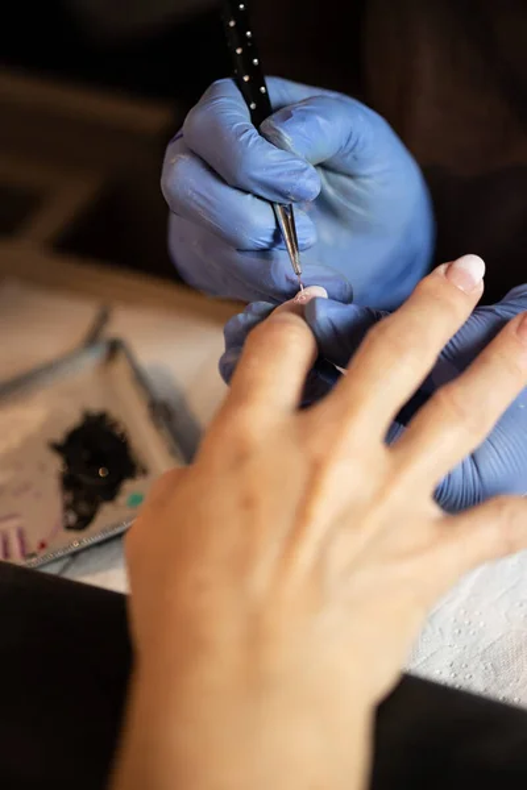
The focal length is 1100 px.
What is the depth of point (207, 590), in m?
0.29
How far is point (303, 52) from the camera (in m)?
0.52
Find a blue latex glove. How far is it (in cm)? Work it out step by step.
Pixel: (310, 175)
Opposite edges: (165, 167), (431, 231)
Apparent size = sqrt((431 - 165)^2 + (231 - 167)^2) = 274 px
Physical size: about 10.5 cm
Distance from the camera = focal length * physical size / apparent size = 1100 * 10.5 / 274 = 42.2 cm
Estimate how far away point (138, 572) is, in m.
0.31
